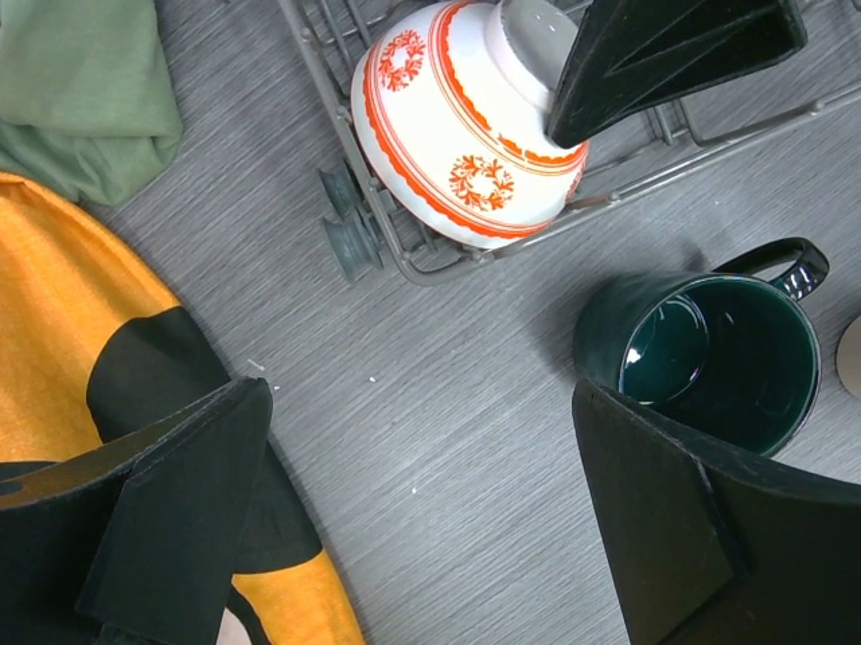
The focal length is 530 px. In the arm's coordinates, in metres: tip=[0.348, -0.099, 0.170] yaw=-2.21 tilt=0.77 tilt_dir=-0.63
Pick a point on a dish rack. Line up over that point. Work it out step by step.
Dish rack: pixel (332, 32)
Where the gripper would land: (424, 328)
Offset right in the image ≈ -0.048 m
Offset up in the image ≈ 0.159 m
Image right, in the arm's axes = (cos(yaw), sin(yaw)) = (cos(-2.21), sin(-2.21)) = (-0.597, -0.803)
Image up, in the arm's axes = (-sin(yaw), cos(yaw)) = (0.803, -0.597)
Move = offset right × image right + offset up × image up = -0.048 × (-0.597, -0.803) + 0.159 × (0.803, -0.597) = (0.156, -0.056) m
New position = tip + move = (0.348, -0.099) + (0.156, -0.056) = (0.504, -0.155) m
Distance to move = √(0.156² + (-0.056)²) = 0.166 m
Lined up to begin with (within 0.02 m)? 0.166 ≥ 0.02, so no
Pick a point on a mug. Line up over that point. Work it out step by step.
Mug: pixel (716, 350)
Where the gripper would land: (424, 328)
Offset right in the image ≈ 0.162 m
Offset up in the image ≈ -0.009 m
Image right, in the arm's axes = (cos(yaw), sin(yaw)) = (cos(-2.21), sin(-2.21)) = (-0.597, -0.803)
Image up, in the arm's axes = (-sin(yaw), cos(yaw)) = (0.803, -0.597)
Move = offset right × image right + offset up × image up = 0.162 × (-0.597, -0.803) + (-0.009) × (0.803, -0.597) = (-0.104, -0.125) m
New position = tip + move = (0.348, -0.099) + (-0.104, -0.125) = (0.244, -0.224) m
Distance to move = √((-0.104)² + (-0.125)²) = 0.163 m
Lined up to begin with (within 0.02 m)? 0.163 ≥ 0.02, so no
